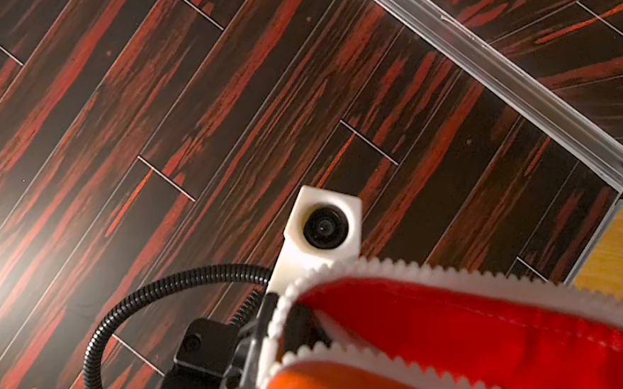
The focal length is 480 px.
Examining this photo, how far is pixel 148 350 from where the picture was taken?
732 millimetres

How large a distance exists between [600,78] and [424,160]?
24.9 cm

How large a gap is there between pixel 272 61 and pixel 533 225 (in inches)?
18.63

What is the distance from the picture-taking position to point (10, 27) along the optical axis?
69.0 cm

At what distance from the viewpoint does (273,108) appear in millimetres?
739

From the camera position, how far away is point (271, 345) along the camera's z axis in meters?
0.117

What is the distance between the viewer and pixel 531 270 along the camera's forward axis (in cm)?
79.3

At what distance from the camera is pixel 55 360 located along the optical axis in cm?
71.9

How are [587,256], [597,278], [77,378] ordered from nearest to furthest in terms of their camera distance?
[597,278] → [77,378] → [587,256]

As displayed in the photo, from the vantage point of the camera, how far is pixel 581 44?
0.585 meters

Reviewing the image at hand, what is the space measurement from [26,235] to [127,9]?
369 millimetres

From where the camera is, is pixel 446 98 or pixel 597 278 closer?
pixel 597 278

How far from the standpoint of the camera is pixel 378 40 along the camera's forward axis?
0.754 metres

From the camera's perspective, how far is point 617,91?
627 mm

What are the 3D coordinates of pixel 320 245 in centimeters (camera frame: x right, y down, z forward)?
(0.3, 2.1, 22.7)

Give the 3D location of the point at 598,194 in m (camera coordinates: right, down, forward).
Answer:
(0.443, -0.005, 0.800)

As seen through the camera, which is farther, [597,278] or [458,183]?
[458,183]

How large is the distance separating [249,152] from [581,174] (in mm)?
521

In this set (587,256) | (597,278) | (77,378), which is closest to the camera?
(597,278)

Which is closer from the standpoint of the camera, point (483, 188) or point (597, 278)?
point (597, 278)

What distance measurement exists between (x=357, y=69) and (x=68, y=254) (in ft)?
1.736

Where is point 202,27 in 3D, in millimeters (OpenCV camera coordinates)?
(-175, -250, 722)

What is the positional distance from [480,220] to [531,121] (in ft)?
0.547
